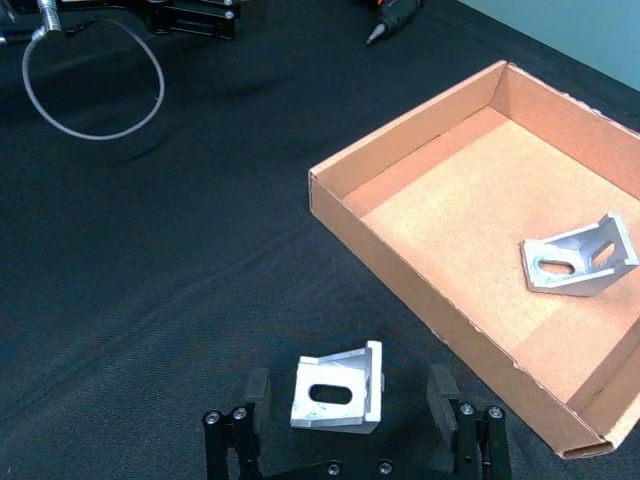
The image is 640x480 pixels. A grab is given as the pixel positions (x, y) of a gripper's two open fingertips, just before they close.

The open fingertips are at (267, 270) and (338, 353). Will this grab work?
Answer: No

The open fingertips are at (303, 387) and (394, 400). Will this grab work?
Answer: Yes

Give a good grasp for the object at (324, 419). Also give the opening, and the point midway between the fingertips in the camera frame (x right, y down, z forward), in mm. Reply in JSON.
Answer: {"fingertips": [[339, 340], [343, 454]], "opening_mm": 55, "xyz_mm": [11, 76, 195]}

